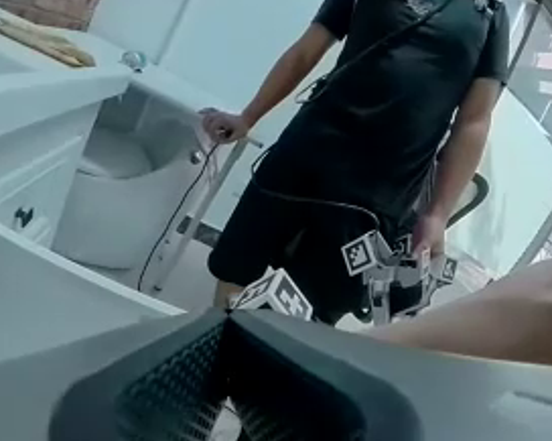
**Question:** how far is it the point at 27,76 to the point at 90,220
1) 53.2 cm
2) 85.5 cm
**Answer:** 2

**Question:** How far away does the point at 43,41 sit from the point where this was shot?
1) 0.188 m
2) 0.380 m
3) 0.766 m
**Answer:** 2

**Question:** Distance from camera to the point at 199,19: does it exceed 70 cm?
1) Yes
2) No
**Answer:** 1

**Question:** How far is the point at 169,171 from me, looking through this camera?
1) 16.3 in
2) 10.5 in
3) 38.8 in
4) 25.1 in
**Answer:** 3

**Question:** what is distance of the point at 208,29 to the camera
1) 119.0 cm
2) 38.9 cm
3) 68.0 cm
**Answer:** 1

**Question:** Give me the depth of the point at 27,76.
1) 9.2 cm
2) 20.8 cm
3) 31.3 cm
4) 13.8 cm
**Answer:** 2

